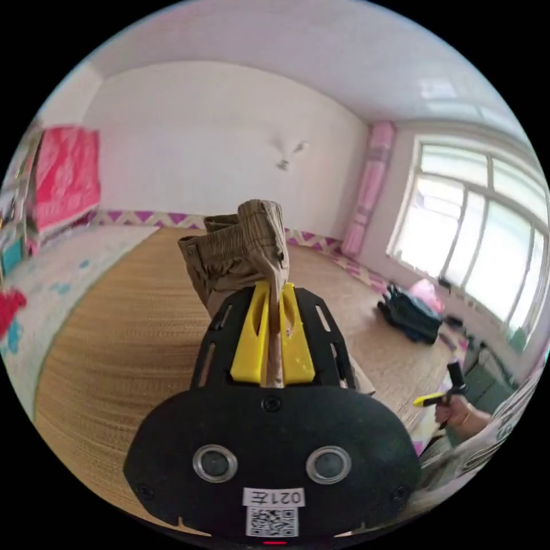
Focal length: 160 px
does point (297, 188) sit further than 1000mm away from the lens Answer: yes
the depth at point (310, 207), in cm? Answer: roughly 226.4cm
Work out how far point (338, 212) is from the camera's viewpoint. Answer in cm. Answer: roughly 245.0cm
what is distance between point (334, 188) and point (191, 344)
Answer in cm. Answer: roughly 268.7cm
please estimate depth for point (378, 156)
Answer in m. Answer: roughly 1.739m
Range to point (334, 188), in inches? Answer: roughly 87.4in
